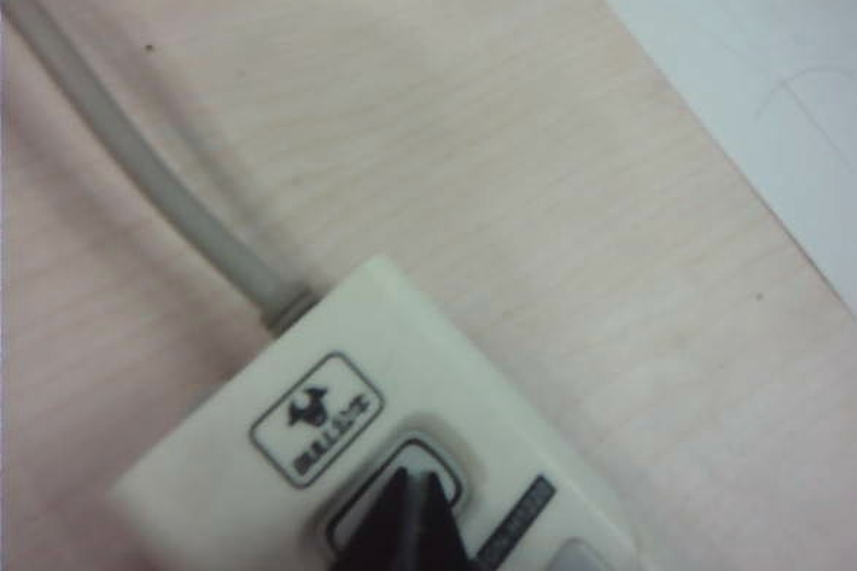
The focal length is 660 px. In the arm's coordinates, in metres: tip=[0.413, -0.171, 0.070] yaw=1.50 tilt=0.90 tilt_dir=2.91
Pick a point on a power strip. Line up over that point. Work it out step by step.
Power strip: at (374, 387)
Spot straight below the gripper: (412, 487)
Error right in the image ≈ -0.007 m
Error up in the image ≈ 0.014 m
Image right, in the arm's axes = (cos(yaw), sin(yaw)) = (cos(1.50), sin(1.50)) = (0.071, 0.997)
Image up, in the arm's axes = (-sin(yaw), cos(yaw)) = (-0.997, 0.071)
Move = error right × image right + error up × image up = -0.007 × (0.071, 0.997) + 0.014 × (-0.997, 0.071) = (-0.014, -0.006) m
Target = tip + move = (0.413, -0.171) + (-0.014, -0.006) = (0.399, -0.177) m
Distance to move = √((-0.014)² + (-0.006)²) = 0.015 m
Already lined up (within 0.02 m)? 0.015 < 0.02, so yes
